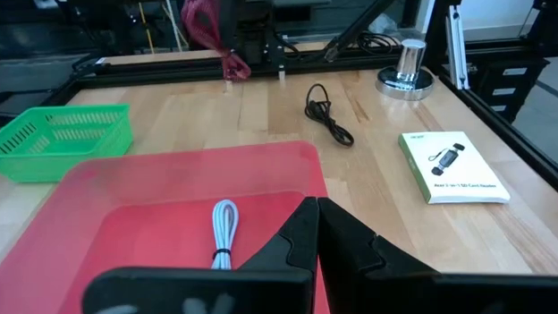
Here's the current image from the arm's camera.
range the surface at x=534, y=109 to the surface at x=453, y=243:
86 inches
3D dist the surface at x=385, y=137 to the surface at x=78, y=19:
39 inches
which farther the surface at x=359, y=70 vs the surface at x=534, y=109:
the surface at x=534, y=109
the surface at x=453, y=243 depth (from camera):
11 inches
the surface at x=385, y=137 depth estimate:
16 inches
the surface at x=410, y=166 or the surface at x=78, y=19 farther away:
the surface at x=78, y=19
